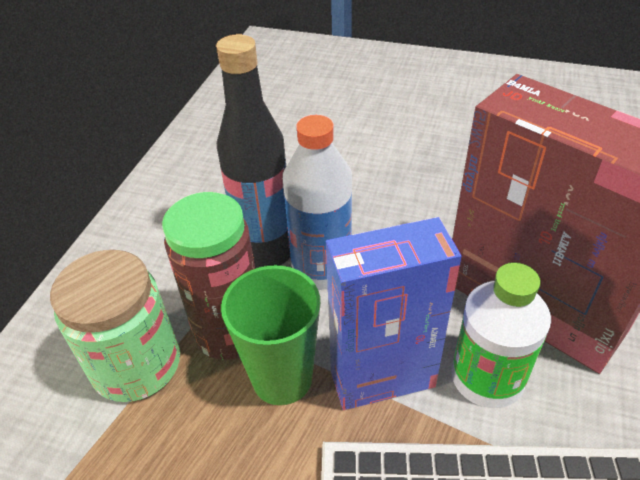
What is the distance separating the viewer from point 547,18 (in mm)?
2874

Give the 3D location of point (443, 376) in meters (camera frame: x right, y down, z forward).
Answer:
(0.106, 0.118, 0.520)

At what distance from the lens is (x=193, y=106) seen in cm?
82.5

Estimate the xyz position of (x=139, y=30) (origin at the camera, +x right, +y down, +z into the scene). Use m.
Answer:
(-0.877, -1.018, 2.933)

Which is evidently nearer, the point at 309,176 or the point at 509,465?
the point at 509,465

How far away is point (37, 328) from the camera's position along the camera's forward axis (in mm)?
571

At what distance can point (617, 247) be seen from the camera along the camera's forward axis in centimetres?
43.1

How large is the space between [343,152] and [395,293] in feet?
1.207

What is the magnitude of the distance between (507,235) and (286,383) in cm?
21.7

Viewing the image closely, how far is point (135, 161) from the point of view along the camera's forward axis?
7.269 feet

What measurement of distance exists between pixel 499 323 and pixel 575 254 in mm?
86

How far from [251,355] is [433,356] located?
14.3 cm

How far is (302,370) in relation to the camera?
1.550 feet

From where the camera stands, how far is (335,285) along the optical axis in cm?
40.6

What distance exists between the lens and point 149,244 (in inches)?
25.35

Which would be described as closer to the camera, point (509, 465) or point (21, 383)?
point (509, 465)

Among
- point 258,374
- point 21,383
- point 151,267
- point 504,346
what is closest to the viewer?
point 504,346
